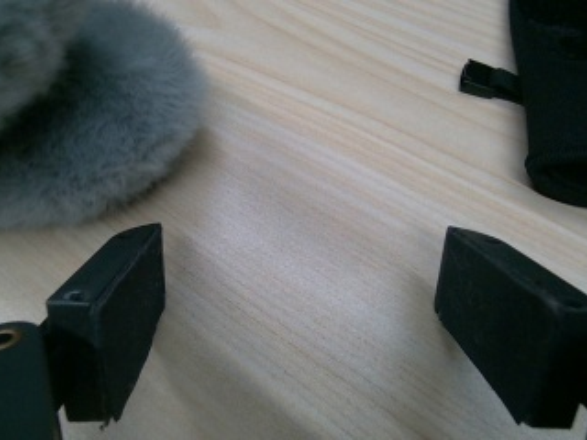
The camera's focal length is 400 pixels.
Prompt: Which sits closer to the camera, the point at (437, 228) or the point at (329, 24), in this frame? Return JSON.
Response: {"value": "point at (437, 228)"}

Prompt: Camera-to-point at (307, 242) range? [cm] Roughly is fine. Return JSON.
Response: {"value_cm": 12}

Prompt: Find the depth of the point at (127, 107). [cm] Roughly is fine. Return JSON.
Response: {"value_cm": 11}

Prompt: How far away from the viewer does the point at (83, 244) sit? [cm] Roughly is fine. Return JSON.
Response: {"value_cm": 11}

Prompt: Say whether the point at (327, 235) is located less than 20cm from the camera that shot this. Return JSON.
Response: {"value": true}

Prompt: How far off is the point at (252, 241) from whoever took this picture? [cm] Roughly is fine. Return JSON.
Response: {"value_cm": 12}

